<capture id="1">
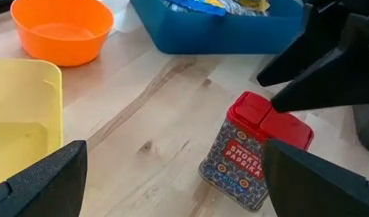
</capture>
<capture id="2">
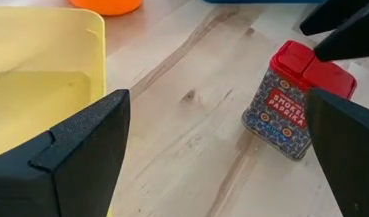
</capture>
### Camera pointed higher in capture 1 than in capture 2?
yes

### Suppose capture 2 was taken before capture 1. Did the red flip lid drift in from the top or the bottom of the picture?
the top

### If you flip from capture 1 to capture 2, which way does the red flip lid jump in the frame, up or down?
up

